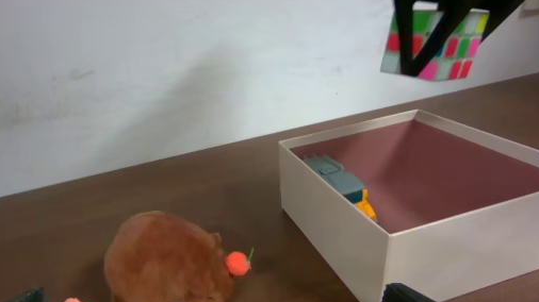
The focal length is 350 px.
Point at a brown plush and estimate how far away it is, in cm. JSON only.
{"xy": [165, 256], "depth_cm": 28.3}
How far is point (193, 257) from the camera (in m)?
0.286
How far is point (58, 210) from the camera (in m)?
0.512
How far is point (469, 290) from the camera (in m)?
0.293
